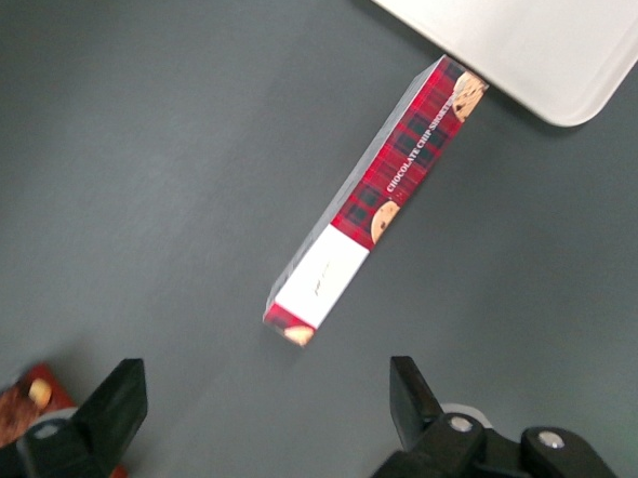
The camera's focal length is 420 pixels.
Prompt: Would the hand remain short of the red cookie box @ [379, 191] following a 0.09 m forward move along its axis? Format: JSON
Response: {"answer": true}

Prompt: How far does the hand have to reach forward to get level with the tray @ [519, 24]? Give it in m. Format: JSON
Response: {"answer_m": 0.246}

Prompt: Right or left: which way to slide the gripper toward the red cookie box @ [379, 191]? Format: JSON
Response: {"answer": "right"}

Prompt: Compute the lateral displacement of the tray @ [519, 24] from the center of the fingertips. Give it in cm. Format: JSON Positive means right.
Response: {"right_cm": 21.6}

